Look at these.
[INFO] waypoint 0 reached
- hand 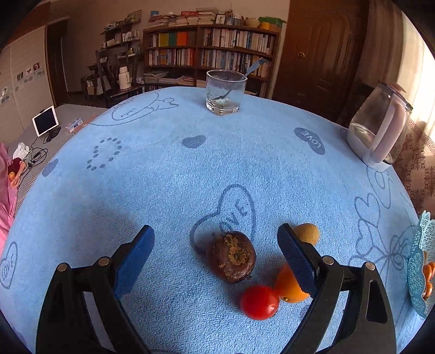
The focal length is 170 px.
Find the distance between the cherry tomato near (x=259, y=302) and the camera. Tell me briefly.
The camera is 0.090 m from the cherry tomato near (x=259, y=302).
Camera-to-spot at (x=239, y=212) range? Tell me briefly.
Looks like 0.162 m.
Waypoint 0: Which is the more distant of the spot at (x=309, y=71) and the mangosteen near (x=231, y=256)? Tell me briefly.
Farther: the spot at (x=309, y=71)
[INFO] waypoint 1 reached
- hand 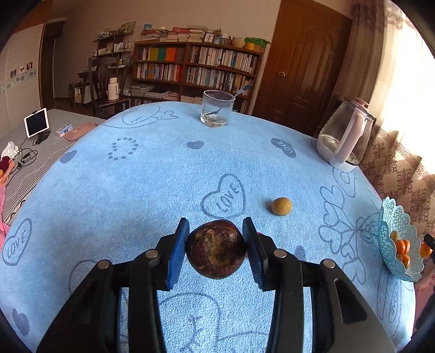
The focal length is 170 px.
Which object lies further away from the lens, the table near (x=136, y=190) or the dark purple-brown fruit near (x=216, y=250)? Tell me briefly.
The table is the farther one.
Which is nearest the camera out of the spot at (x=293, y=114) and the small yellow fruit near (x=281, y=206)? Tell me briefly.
The nearer one is the small yellow fruit near (x=281, y=206).
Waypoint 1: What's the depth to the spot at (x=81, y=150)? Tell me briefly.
Estimated at 0.216 m.
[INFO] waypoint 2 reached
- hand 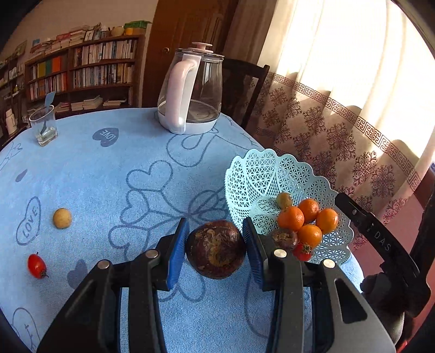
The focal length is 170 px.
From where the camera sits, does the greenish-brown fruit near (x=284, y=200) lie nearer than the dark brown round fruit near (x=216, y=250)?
nope
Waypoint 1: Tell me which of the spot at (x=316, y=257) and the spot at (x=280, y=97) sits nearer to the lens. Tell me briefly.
Closer: the spot at (x=316, y=257)
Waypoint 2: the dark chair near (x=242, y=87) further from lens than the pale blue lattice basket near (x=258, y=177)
yep
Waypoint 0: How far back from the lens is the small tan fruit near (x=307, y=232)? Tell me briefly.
Close to 0.131 m.
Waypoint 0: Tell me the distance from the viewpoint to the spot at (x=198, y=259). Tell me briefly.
About 0.128 m.
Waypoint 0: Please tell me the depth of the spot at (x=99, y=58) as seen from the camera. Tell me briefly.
It's 1.153 m away.
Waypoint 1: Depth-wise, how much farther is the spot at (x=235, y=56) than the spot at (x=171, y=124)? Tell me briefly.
My estimate is 1.061 m.
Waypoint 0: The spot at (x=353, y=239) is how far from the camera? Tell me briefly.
Maybe 0.143 m.
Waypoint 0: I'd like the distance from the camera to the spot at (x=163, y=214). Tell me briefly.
Close to 0.153 m.
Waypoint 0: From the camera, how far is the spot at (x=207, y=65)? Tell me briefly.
Maybe 1.544 m.
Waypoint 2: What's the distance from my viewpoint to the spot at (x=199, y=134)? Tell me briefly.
Roughly 0.373 m.
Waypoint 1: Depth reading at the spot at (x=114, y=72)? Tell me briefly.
Maybe 1.451 m.
